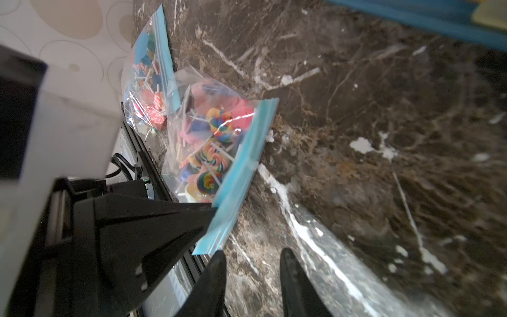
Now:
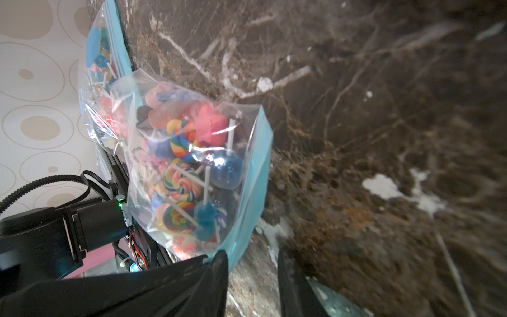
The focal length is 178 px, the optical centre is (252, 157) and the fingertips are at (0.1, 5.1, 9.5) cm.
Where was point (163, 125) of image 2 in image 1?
[205, 111]
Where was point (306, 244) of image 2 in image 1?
[310, 194]
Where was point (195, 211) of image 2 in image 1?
[222, 179]
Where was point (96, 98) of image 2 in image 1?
[137, 90]
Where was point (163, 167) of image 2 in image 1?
[198, 144]
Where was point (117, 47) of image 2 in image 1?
[162, 50]
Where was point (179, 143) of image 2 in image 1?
[217, 126]
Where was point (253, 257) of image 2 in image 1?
[266, 214]
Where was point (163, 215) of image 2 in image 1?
[197, 181]
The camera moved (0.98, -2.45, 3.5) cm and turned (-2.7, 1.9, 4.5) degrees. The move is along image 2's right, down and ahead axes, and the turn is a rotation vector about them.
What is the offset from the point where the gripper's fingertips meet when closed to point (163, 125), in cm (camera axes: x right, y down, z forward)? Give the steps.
In image 1: (205, 111)
Lens distortion: small
Corrected for the turn = (205, 111) rotated by (2.7, -1.9, -4.5) degrees = (194, 106)
Disparity in x = 194 − 163 = 31 px
Pixels from centre = 194 − 252 = -58 px
Depth = (focal length × move right − pixels from centre × move ahead) ÷ disparity = (178 × 0.98 − (-58) × 3.5) ÷ 31 = (174.44 − (-203)) ÷ 31 = 377.44 ÷ 31 = 12.2 cm
Right of the camera = (x − centre x) × depth ÷ focal length = (163 − 252) × 12.2 ÷ 178 = -6.1 cm
Down from the camera = (y − centre y) × depth ÷ focal length = (125 − 157) × 12.2 ÷ 178 = -2.2 cm
From the fingertips = (right, down, depth) − fingertips = (-6.1, -2.2, 12.2) − (0.1, 5.1, 9.5) = (-6.2, -7.3, 2.7) cm
Between the fingers? no
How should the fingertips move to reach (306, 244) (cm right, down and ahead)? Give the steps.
In image 1: (310, 194)
Lens distortion: small
Corrected for the turn = (310, 194) rotated by (2.7, -1.9, -4.5) degrees = (305, 181)
Disparity in y = 181 − 244 = -63 px
Pixels from centre = 181 − 157 = 24 px
Depth = (focal length × move down − pixels from centre × move ahead) ÷ disparity = (178 × (-2.45) − 24 × 3.5) ÷ (-63) = (-436.1 − 84) ÷ (-63) = -520.1 ÷ (-63) = 8.3 cm
Right of the camera ≈ 2.5 cm
Down from the camera ≈ 3.8 cm
From the fingertips = (right, down, depth) − fingertips = (2.5, 3.8, 8.3) − (0.1, 5.1, 9.5) = (2.4, -1.3, -1.2) cm
Between the fingers? maybe
